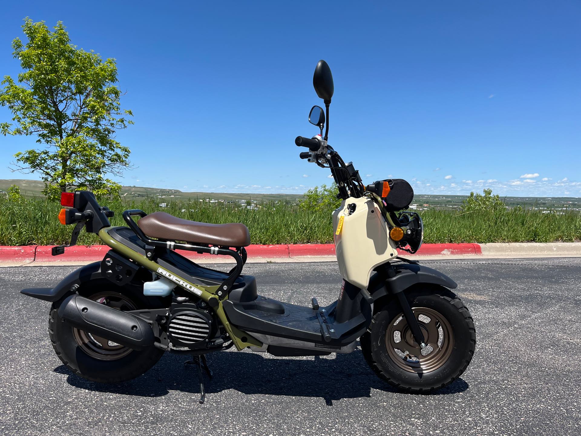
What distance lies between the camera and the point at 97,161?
16656 mm

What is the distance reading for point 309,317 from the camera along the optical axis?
2682mm

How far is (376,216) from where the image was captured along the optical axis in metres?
2.45

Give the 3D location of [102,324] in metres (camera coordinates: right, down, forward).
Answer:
(-1.11, 0.63, 2.30)

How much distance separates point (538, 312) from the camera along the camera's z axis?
422 cm

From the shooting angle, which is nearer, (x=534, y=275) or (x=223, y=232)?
(x=223, y=232)

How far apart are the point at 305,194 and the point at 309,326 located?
24.4 m

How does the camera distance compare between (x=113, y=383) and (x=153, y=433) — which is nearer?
(x=153, y=433)

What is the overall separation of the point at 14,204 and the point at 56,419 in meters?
7.28

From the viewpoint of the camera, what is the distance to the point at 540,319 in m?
4.01

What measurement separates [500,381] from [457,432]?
798 millimetres

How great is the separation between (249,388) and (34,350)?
1857 millimetres

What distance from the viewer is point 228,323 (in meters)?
2.41

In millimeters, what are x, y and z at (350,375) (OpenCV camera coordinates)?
(436, 1139, 2801)

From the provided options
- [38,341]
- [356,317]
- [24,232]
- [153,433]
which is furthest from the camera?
[24,232]

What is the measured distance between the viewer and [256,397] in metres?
2.46

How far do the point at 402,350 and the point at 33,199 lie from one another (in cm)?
920

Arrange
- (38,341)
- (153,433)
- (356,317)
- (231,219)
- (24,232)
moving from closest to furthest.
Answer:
1. (153,433)
2. (356,317)
3. (38,341)
4. (24,232)
5. (231,219)

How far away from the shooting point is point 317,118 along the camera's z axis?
2682 millimetres

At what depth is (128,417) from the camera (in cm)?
222

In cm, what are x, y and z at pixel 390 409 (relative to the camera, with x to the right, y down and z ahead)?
(60, 116, 235)

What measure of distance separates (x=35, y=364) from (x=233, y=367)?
4.80ft

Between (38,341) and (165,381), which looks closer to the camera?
(165,381)
